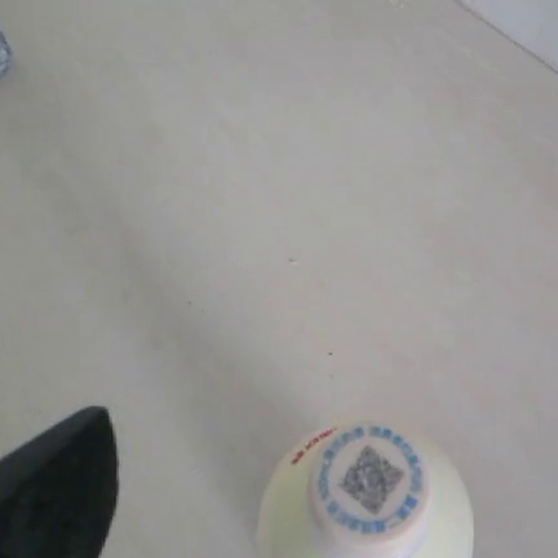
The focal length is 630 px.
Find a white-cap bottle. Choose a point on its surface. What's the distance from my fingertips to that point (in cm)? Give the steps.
Where the fingertips would meet: at (367, 453), depth ≈ 12.0 cm
White-cap bottle: at (364, 530), depth ≈ 14.1 cm
Ahead = object depth − fingertip depth = 14.1 − 12.0 = 2.1 cm
Right of the fingertips ≈ -0.1 cm
Down from the fingertips ≈ 2.2 cm
Distance = √(ahead² + right² + down²) = √(2.1² + (-0.1)² + 2.2²) = 3.0 cm
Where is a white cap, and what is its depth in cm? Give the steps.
Location: (367, 478)
Edges: (309, 497), (428, 497)
Apparent span = 428 − 309 = 119 px
Real span ≈ 2.7 cm
Distance from the camera = focal length × real span / apparent span = 630 × 2.7 / 119 = 14.3 cm
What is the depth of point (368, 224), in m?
0.46
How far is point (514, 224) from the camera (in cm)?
46.3
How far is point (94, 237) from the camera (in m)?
0.45
